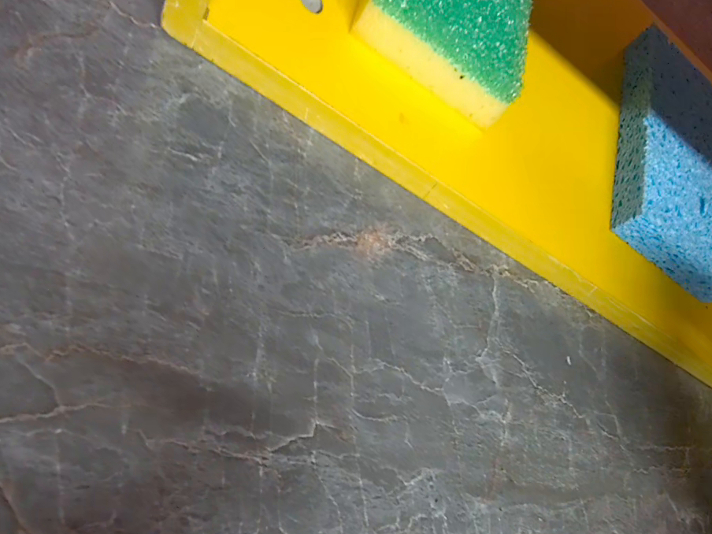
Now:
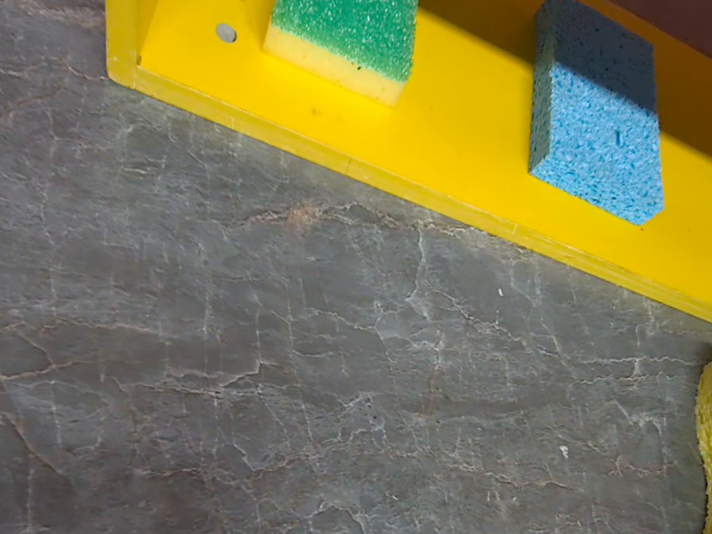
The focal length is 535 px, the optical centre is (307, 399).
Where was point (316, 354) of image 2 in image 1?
[378, 417]
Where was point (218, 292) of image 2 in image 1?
[273, 328]
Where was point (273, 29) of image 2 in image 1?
[372, 8]
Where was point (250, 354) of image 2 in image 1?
[305, 411]
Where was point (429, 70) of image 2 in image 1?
[529, 94]
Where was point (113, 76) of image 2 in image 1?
[167, 27]
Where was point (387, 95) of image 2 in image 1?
[483, 115]
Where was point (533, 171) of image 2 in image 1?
[616, 228]
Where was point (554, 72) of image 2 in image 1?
[649, 120]
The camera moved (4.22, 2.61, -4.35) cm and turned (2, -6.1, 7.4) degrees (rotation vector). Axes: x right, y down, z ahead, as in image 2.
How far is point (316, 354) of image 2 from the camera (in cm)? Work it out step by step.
Same point in image 1: (378, 417)
Lens distortion: small
Corrected for the turn = (378, 417) rotated by (-2, 6.1, -7.4) degrees = (440, 423)
Shift in x = 440 - 316 = 124 px
Pixels from centre = 440 - 307 = 133 px
Depth = (focal length * move right - pixels from centre * move ahead) / shift = (535 * 4.22 - 133 * (-4.35)) / 124 = (2257.7 - (-578.55)) / 124 = 2836.25 / 124 = 22.9 cm
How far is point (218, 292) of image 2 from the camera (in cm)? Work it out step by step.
Same point in image 1: (273, 328)
Lens distortion: small
Corrected for the turn = (273, 328) rotated by (-2, 6.1, -7.4) degrees = (322, 348)
Shift in x = 322 - 218 = 104 px
Pixels from centre = 322 - 307 = 15 px
Depth = (focal length * move right - pixels from centre * move ahead) / shift = (535 * 4.22 - 15 * (-4.35)) / 104 = (2257.7 - (-65.25)) / 104 = 2322.95 / 104 = 22.3 cm
